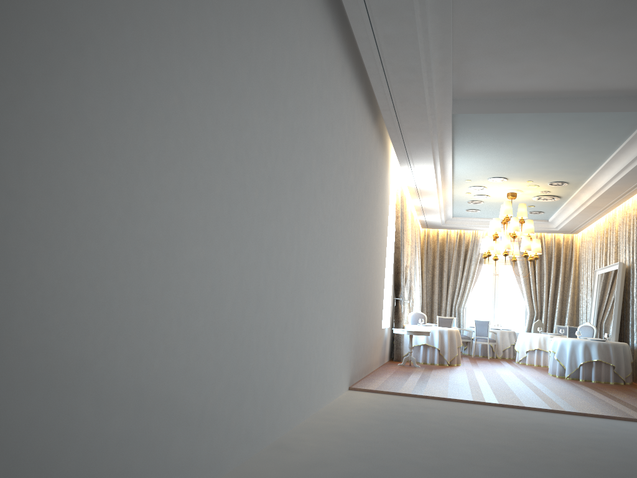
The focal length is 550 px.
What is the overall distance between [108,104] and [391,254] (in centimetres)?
1088

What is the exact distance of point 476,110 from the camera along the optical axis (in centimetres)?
876

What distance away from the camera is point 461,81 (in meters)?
8.18

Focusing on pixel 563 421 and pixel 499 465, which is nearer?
pixel 499 465

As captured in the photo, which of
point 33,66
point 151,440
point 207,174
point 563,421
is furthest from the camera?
point 563,421

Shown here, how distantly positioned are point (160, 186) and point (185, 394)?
115 centimetres

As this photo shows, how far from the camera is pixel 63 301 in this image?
2.03m

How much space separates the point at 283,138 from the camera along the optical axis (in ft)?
14.7

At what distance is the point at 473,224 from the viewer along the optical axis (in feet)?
58.7

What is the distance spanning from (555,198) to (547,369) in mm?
4289

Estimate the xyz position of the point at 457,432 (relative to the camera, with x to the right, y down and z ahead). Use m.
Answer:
(1.38, 1.92, 5.46)

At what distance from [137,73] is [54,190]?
741 mm

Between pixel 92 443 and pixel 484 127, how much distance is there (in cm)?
850

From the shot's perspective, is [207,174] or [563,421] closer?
[207,174]

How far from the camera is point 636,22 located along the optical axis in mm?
6256

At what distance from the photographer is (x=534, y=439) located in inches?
214

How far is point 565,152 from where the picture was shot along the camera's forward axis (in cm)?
1038

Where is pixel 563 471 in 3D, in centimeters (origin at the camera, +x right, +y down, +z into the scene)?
(192, 182, 431)

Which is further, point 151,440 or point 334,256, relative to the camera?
point 334,256

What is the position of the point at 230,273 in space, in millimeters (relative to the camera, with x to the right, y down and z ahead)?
(-563, 221, 3531)

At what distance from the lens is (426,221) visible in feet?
57.4

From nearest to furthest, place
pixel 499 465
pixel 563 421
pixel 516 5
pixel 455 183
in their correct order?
pixel 499 465 → pixel 516 5 → pixel 563 421 → pixel 455 183

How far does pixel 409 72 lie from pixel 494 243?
27.4 ft
